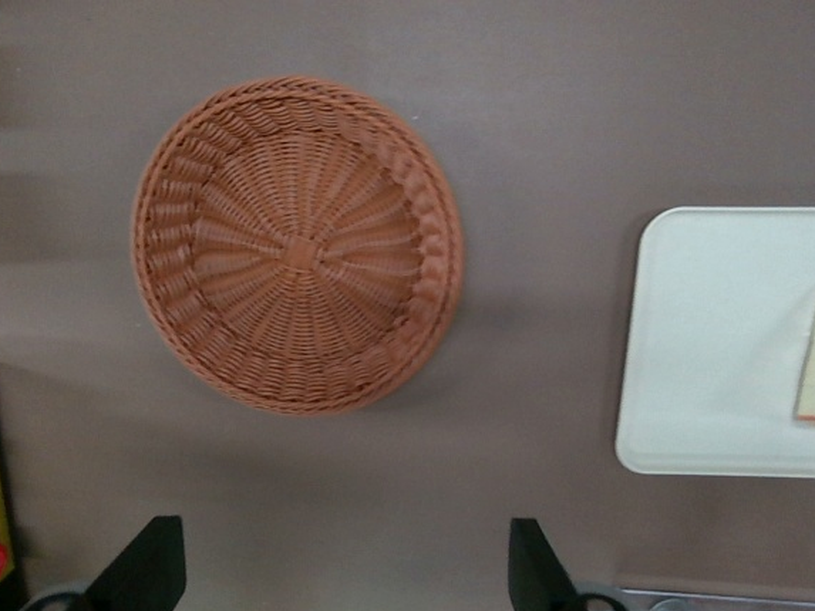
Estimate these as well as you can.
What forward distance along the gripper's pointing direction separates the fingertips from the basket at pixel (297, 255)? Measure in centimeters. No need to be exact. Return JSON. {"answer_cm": 38}
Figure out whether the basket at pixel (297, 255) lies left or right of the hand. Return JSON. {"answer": "left"}
